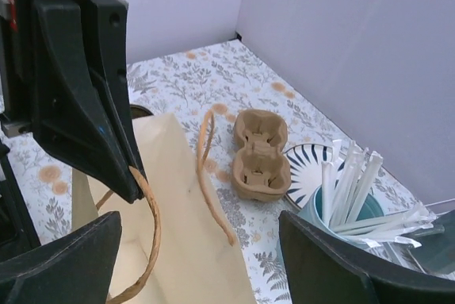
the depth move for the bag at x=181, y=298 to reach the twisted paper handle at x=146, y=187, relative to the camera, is closer
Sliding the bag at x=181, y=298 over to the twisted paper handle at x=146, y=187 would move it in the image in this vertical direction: up.
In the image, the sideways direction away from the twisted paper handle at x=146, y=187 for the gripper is right.
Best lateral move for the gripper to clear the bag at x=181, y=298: right.
